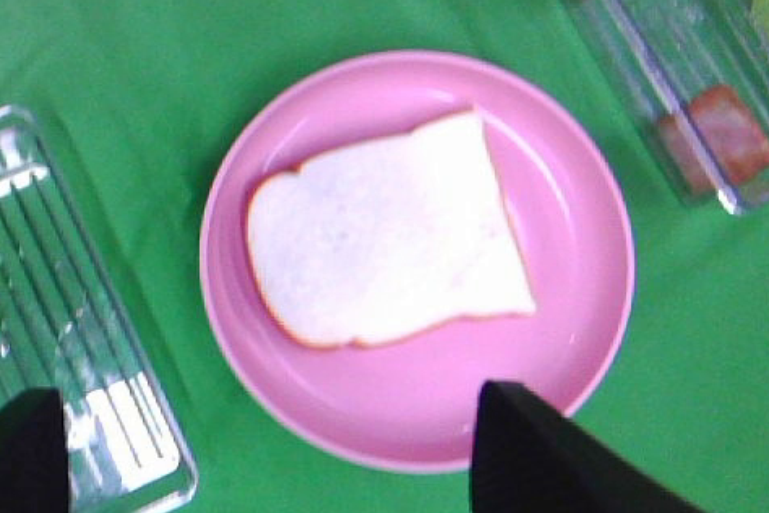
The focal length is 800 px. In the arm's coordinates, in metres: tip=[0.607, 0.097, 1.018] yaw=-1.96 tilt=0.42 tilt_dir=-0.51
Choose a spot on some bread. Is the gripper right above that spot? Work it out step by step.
Bread: pixel (385, 241)
Spot straight below the gripper: (226, 328)
Gap right in the picture ≈ 0.077 m
Gap up in the picture ≈ 0.044 m
Picture right, in the arm's axes = (cos(yaw), sin(yaw)) = (cos(-1.96), sin(-1.96)) = (-0.379, -0.925)
Picture up, in the arm's axes = (-sin(yaw), cos(yaw)) = (0.925, -0.379)
Move = gap right * picture right + gap up * picture up = 0.077 * (-0.379, -0.925) + 0.044 * (0.925, -0.379) = (0.012, -0.088) m
New position = tip + move = (0.607, 0.097) + (0.012, -0.088) = (0.619, 0.009) m
Distance to move = sqrt(0.012^2 + (-0.088)^2) = 0.089 m
Lined up (within 0.02 m)? 0.089 >= 0.02, so no
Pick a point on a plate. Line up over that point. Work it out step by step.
Plate: pixel (391, 408)
Spot straight below the gripper: (226, 328)
Gap right in the picture ≈ 0.083 m
Gap up in the picture ≈ -0.039 m
Picture right, in the arm's axes = (cos(yaw), sin(yaw)) = (cos(-1.96), sin(-1.96)) = (-0.379, -0.925)
Picture up, in the arm's axes = (-sin(yaw), cos(yaw)) = (0.925, -0.379)
Move = gap right * picture right + gap up * picture up = 0.083 * (-0.379, -0.925) + (-0.039) * (0.925, -0.379) = (-0.068, -0.062) m
New position = tip + move = (0.607, 0.097) + (-0.068, -0.062) = (0.539, 0.035) m
Distance to move = sqrt((-0.068)^2 + (-0.062)^2) = 0.092 m
Lined up already (within 0.02 m)? 0.092 >= 0.02, so no
